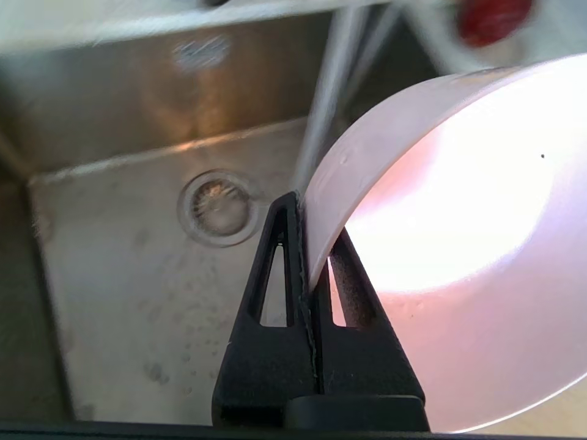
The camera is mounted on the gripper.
What's the straight distance from the spot at <183, 201> over to the spot at <81, 159>?
A) 0.101 meters
B) 0.210 meters
C) 0.145 meters
D) 0.070 meters
C
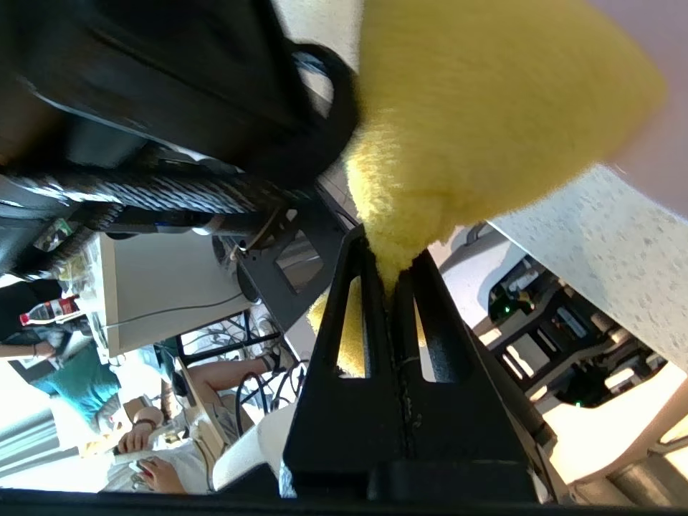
What's the straight distance from the spot at <244, 319> over to the spot at <69, 400>?
A) 2.484 meters
B) 1.313 meters
A
